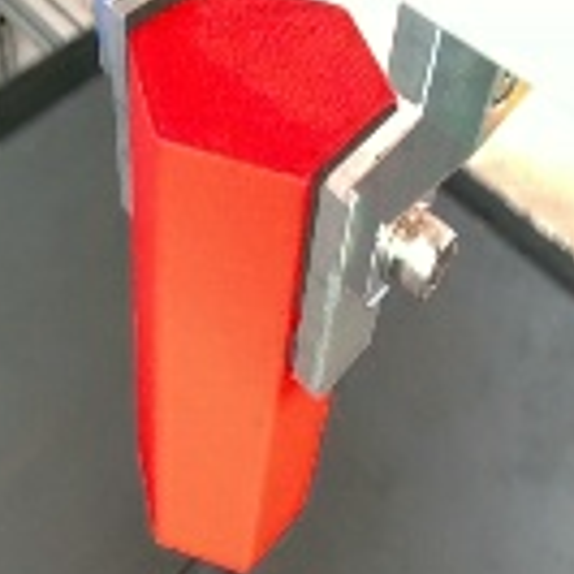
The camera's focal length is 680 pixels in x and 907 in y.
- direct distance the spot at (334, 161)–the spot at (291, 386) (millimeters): 39
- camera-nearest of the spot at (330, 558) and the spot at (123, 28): spot at (123, 28)
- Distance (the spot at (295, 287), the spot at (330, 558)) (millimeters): 273
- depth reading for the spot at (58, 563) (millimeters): 336
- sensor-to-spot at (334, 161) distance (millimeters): 116
